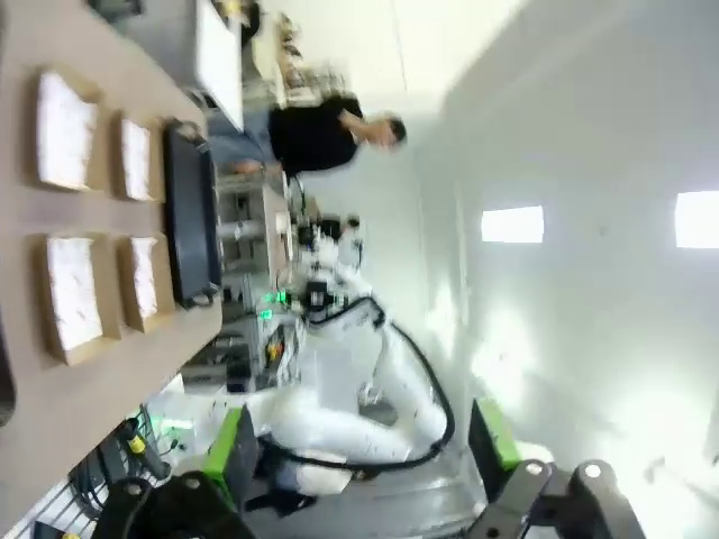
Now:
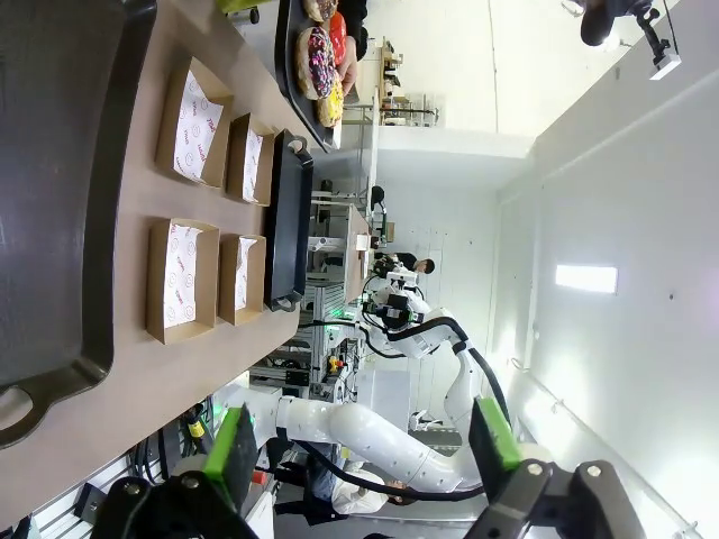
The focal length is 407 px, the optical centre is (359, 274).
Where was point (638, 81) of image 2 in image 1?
[542, 22]
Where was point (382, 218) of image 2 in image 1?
[300, 192]
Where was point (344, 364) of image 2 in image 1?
[283, 350]
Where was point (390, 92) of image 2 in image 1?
[291, 63]
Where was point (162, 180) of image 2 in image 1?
[38, 194]
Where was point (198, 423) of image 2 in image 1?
[136, 438]
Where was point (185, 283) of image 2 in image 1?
[85, 298]
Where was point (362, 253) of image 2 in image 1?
[283, 231]
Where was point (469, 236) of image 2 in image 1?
[389, 199]
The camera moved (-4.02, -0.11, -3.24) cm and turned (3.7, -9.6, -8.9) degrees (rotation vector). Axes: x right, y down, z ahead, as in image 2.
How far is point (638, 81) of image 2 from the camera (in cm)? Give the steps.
Match in image 1: (542, 22)
Lens distortion: too large to triangulate
Depth by eye: about 190.2 cm
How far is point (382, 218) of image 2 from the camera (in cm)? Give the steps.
Match in image 1: (300, 192)
Lens distortion: small
Corrected for the turn = (300, 192) rotated by (-3.7, 9.6, 8.9) degrees = (380, 217)
Disparity in x = 380 - 382 = -2 px, too small to triangulate
Depth by eye: about 473.3 cm
